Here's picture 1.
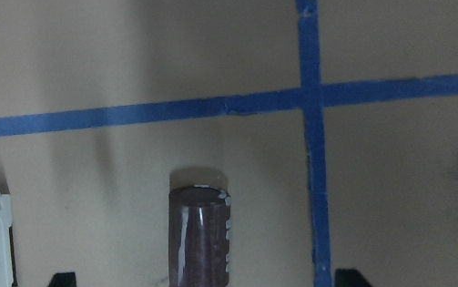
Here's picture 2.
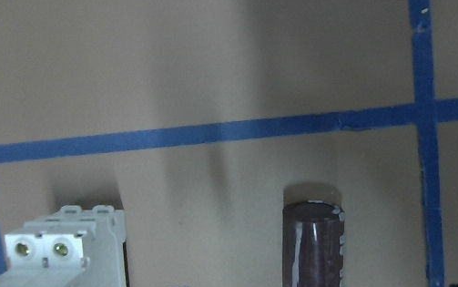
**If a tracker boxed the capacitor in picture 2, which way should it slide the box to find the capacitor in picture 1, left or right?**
Left

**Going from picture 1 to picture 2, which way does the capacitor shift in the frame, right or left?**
Right

